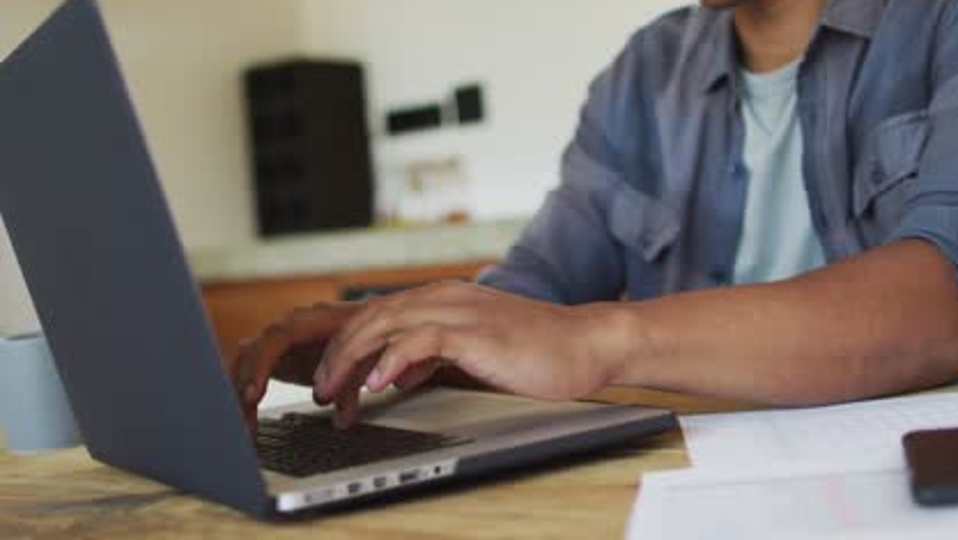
Operator: So how far away from us is the laptop keyboard in this picture? Reply in plain English.
Robot: It's roughly 44.2 inches from the lens.
